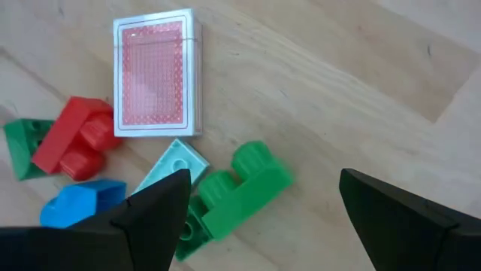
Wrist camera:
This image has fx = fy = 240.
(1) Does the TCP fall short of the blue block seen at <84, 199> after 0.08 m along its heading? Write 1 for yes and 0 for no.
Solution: 0
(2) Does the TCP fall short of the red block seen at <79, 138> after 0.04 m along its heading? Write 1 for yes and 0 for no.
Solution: 1
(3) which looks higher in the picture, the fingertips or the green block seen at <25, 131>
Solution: the green block seen at <25, 131>
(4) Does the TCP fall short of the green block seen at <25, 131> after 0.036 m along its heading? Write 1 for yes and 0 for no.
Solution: 1
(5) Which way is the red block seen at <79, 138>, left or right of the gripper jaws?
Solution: left
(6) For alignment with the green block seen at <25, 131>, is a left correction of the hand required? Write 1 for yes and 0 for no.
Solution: 1
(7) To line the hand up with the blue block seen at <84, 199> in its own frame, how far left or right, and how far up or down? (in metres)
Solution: left: 0.126 m / down: 0.049 m
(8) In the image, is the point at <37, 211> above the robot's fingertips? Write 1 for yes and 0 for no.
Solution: 0
